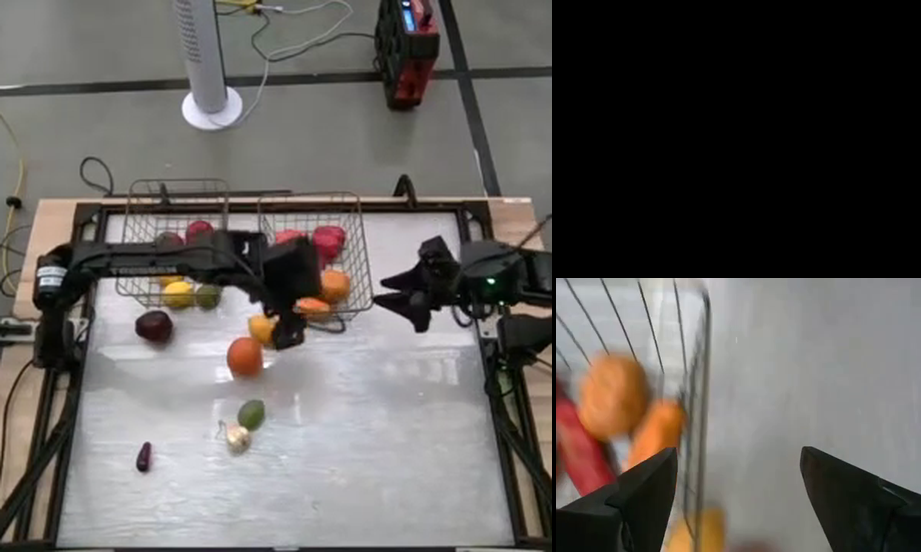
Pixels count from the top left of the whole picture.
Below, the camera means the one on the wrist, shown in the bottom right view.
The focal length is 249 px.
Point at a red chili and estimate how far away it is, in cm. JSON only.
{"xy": [580, 448], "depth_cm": 25.3}
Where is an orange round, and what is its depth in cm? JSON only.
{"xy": [610, 395], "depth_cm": 24.0}
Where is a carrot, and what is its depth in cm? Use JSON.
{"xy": [656, 429], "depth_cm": 25.3}
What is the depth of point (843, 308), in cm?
33.6
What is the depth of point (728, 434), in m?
0.295
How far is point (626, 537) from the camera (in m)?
0.062
